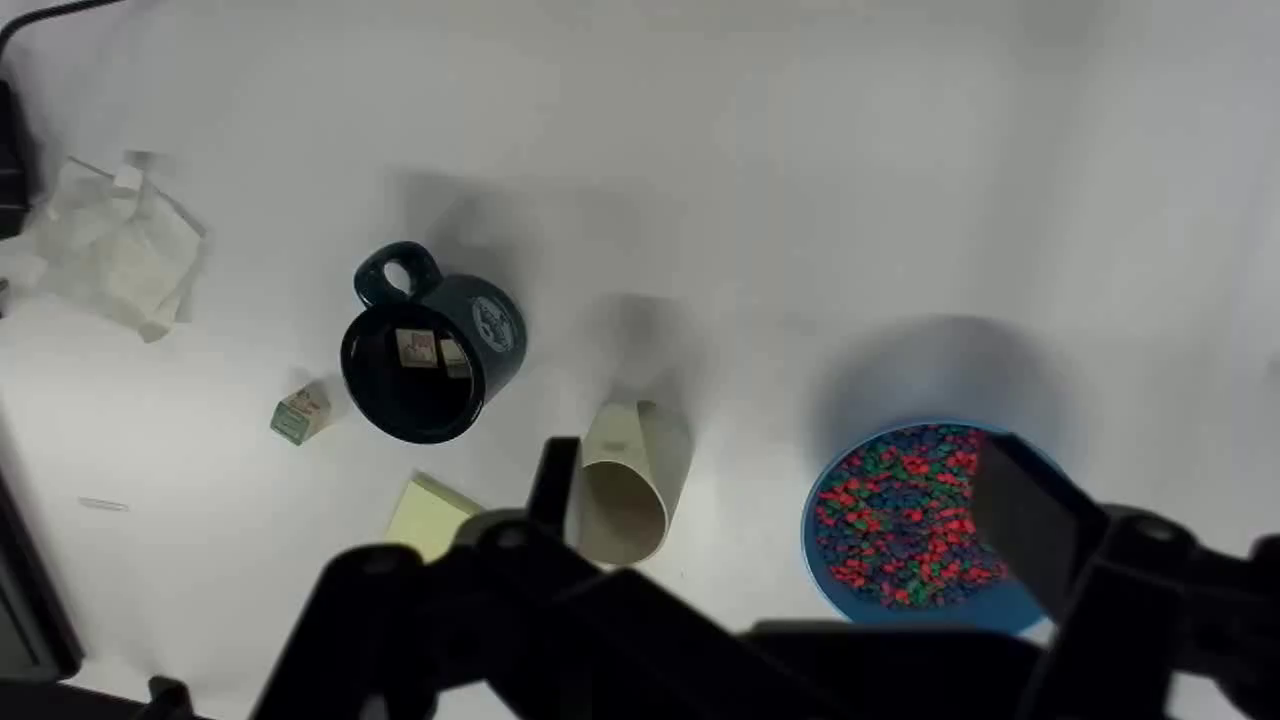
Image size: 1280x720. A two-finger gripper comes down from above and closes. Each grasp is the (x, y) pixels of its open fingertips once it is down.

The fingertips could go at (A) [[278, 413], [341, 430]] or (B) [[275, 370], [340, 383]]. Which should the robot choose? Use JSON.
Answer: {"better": "A", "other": "slips"}

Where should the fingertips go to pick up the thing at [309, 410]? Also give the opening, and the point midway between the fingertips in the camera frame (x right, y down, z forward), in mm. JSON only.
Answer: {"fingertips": [[285, 391], [337, 425]], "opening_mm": 53, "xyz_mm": [-289, 37, 634]}

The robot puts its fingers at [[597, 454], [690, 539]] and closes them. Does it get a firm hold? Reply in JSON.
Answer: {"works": false, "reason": "misses"}

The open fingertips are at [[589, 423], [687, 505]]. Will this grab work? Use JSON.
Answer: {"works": true}

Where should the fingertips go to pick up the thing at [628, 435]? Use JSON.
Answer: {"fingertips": [[589, 432], [687, 496]]}

